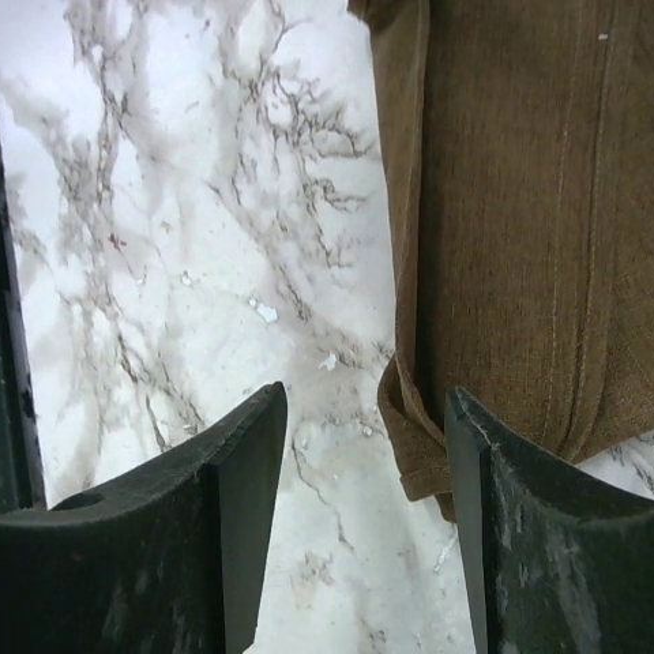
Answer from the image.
Approach-axis distance from fingertips to the brown napkin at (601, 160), please. A rough figure will do. Reply in plain English. Along the tool axis, the brown napkin sits beyond the tool tip by 10 centimetres.
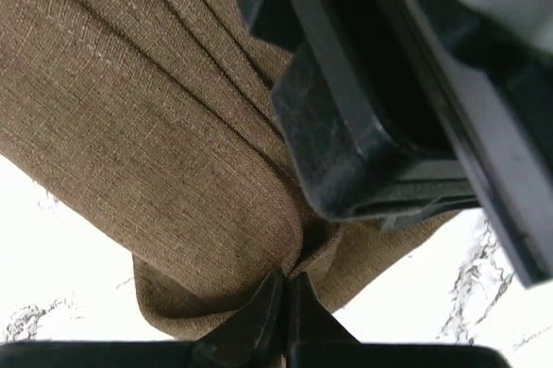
Approach-axis distance from fingertips to the cloth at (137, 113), please. A rough figure will do. Reply in plain English. Along the tool axis, the cloth sits beyond the tool tip by 4 centimetres.
